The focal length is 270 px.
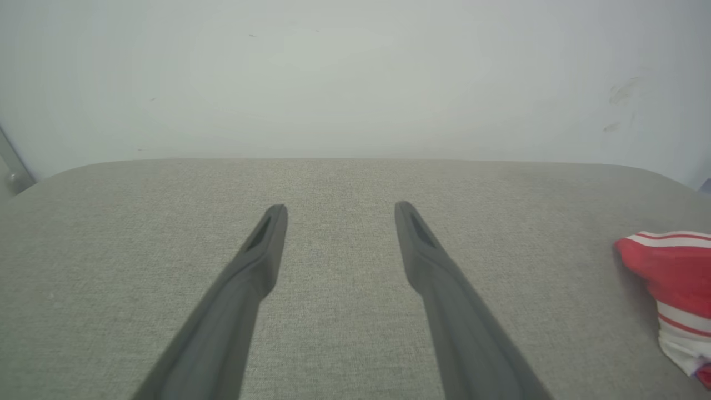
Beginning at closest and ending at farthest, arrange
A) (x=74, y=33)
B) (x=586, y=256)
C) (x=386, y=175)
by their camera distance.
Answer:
(x=586, y=256) < (x=386, y=175) < (x=74, y=33)

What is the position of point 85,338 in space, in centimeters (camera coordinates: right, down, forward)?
(-18.6, 10.3, 17.9)

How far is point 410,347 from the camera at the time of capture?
0.618 ft

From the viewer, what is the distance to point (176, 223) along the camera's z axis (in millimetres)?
280

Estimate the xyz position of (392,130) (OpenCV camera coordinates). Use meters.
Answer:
(0.090, -0.136, 0.608)

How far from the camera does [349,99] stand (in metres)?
0.562

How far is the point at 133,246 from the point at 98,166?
9.81 inches

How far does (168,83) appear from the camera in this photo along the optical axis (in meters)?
0.511

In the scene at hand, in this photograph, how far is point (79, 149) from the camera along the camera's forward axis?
562mm

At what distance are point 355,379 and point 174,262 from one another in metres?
0.181

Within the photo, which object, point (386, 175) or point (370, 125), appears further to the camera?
point (370, 125)

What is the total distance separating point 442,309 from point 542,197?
38.2 cm

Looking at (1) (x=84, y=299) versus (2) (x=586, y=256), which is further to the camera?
(2) (x=586, y=256)

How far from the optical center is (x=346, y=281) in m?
0.230

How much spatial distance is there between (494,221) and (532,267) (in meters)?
0.066

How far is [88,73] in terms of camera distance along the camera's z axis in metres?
0.486

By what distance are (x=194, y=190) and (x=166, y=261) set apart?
122 millimetres

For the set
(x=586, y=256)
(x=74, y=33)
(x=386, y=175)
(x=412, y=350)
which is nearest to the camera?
(x=412, y=350)

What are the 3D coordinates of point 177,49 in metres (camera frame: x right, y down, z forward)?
(-0.318, -0.256, 0.483)

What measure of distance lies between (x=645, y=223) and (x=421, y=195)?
29.1 centimetres

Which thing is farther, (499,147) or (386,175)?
(499,147)

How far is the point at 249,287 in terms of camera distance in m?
0.073

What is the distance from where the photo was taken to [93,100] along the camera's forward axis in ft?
1.684
